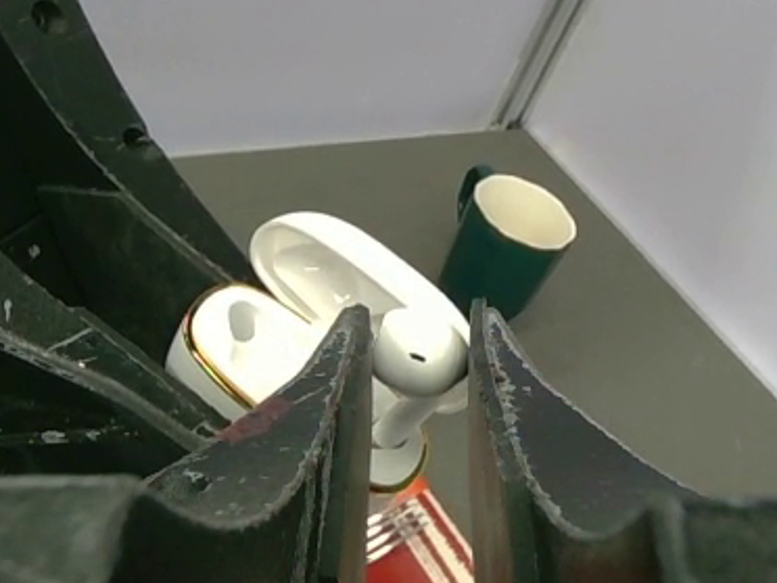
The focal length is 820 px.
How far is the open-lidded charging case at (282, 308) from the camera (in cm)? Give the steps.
Physical size ~ 4.8 cm
Endpoints: (171, 346), (411, 266)
Size in pixels = sqrt((411 - 171)**2 + (346 - 266)**2) = 253 px
Distance from the camera = focal length * physical size / size in pixels = 820 * 4.8 / 253 = 15.6 cm
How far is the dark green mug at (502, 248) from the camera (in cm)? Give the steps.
Physical size ~ 7.8 cm
Endpoints: (455, 232), (552, 266)
Size in pixels = sqrt((552 - 455)**2 + (266 - 232)**2) = 103 px
Distance from the camera = focal length * physical size / size in pixels = 820 * 7.8 / 103 = 62.1 cm
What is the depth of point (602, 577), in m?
0.032
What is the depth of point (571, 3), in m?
0.906
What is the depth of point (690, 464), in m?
0.652
